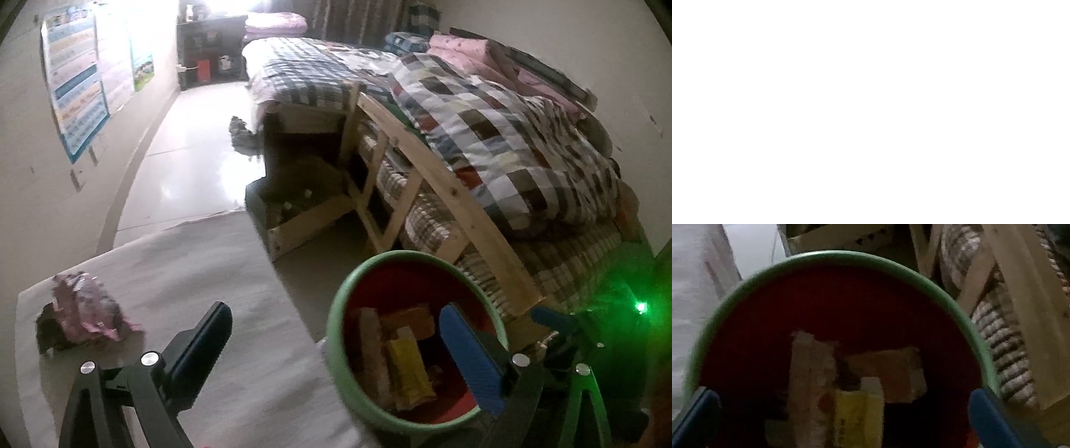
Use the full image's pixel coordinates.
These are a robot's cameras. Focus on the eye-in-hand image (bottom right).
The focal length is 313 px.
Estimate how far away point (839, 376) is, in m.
0.338
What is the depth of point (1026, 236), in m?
0.218
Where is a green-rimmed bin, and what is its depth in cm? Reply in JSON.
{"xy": [724, 307], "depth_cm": 24.7}
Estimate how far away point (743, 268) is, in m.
0.941
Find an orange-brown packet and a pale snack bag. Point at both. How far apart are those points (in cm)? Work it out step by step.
Orange-brown packet: at (892, 372), depth ≈ 32.0 cm
Pale snack bag: at (809, 405), depth ≈ 30.9 cm
Gap in the image plane ≈ 9.3 cm
Depth gap = 32.0 - 30.9 = 1.1 cm
Distance = sqrt(gap in the image plane^2 + depth gap^2) = sqrt(9.3^2 + 1.1^2) = 9.4 cm
